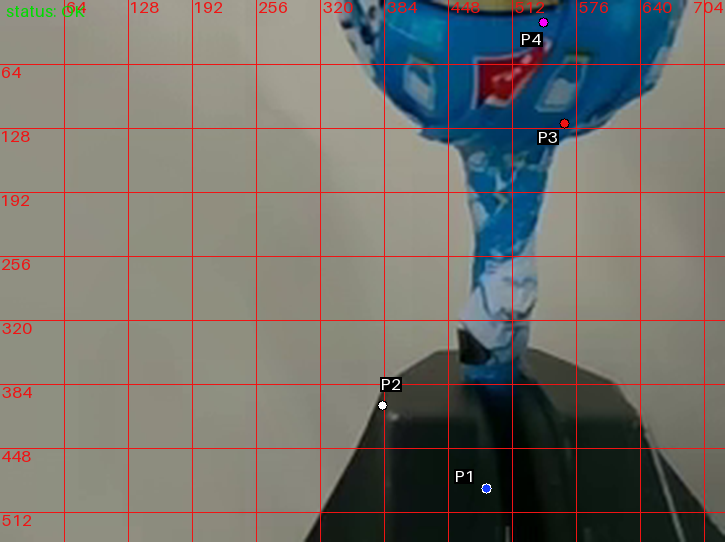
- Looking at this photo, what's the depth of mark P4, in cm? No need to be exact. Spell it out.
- eight centimetres
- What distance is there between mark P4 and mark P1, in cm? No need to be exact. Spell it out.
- three centimetres
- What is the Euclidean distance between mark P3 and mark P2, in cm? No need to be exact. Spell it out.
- three centimetres
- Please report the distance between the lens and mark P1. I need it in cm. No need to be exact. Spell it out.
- seven centimetres
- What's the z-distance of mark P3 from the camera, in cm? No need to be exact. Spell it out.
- eight centimetres
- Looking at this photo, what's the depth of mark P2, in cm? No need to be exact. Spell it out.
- eight centimetres
